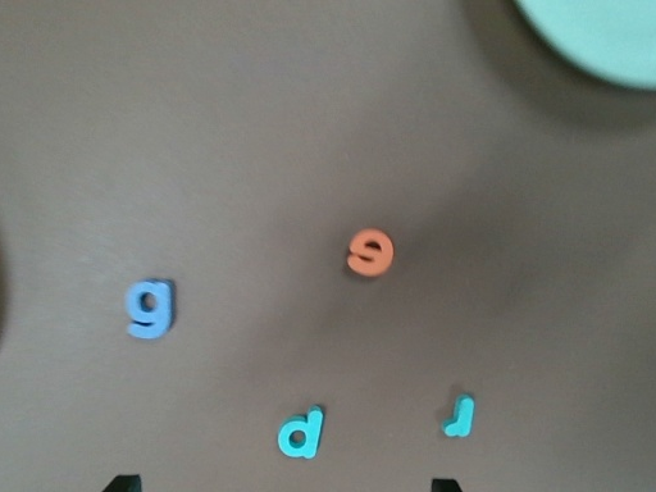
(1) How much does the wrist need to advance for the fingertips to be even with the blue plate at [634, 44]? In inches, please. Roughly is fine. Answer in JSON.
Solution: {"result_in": 5}
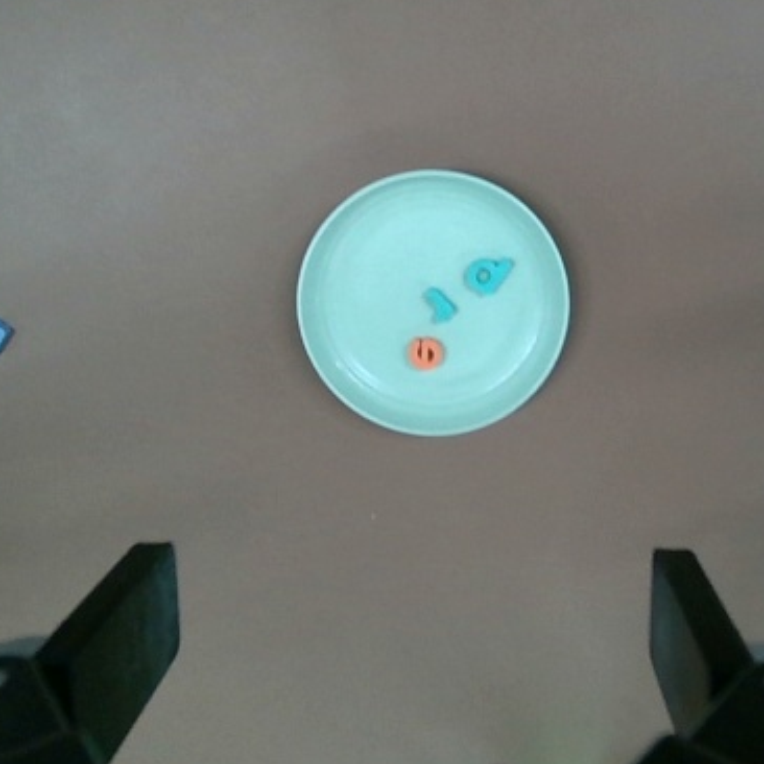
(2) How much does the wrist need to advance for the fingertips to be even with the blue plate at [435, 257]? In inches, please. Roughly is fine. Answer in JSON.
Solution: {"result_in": 17}
